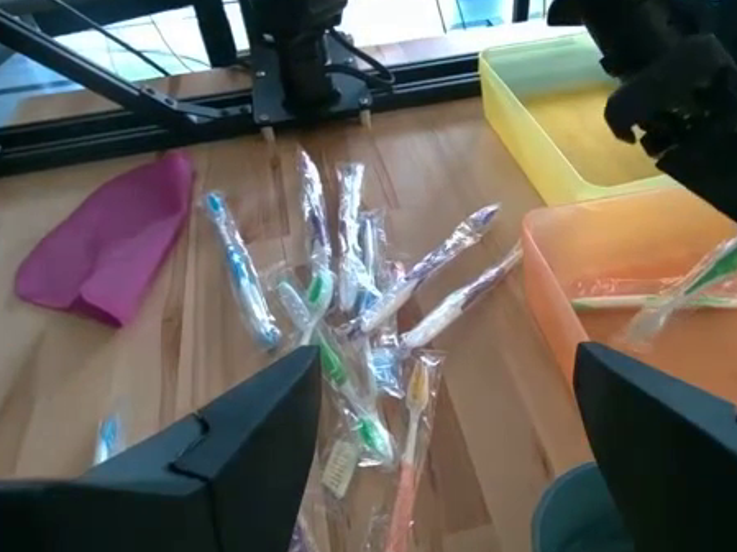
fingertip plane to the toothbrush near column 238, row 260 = 30 cm
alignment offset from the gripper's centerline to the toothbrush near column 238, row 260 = 15 cm left and 9 cm down
